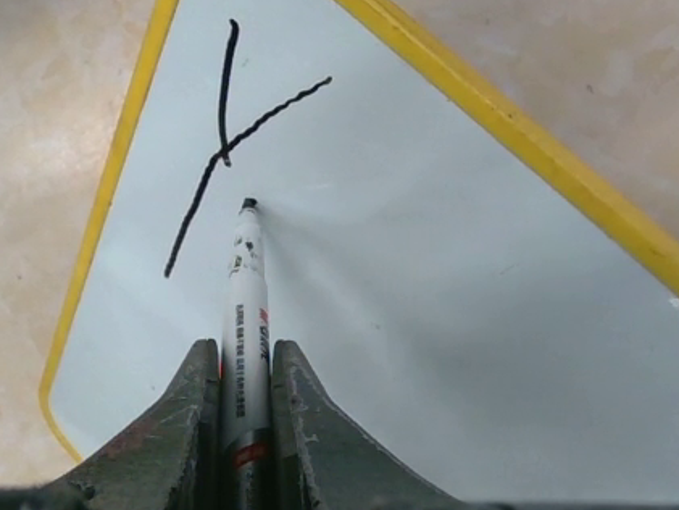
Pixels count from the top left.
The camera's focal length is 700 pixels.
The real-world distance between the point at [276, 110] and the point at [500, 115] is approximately 5.6 cm.
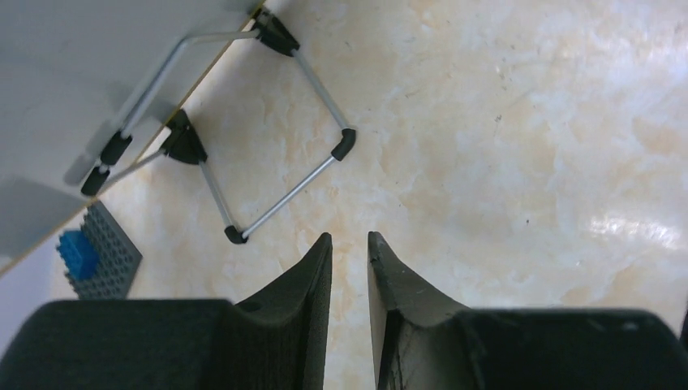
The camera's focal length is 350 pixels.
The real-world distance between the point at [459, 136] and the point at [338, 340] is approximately 17.7 cm.
